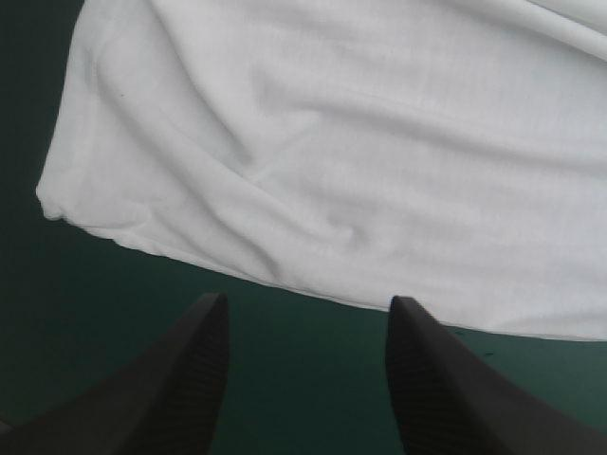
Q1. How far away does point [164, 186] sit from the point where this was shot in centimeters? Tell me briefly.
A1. Around 25.7 centimetres.

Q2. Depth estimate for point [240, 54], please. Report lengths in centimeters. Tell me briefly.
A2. The camera is 24.4 centimetres from point [240, 54].

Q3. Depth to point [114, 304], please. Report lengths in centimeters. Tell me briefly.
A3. 27.0 centimetres.

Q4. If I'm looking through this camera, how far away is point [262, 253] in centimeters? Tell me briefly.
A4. Point [262, 253] sits about 25.7 centimetres away.

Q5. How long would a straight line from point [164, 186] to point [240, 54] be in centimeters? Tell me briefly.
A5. Roughly 8.2 centimetres.

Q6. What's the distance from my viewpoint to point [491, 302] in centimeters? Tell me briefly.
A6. I'd say 25.0 centimetres.

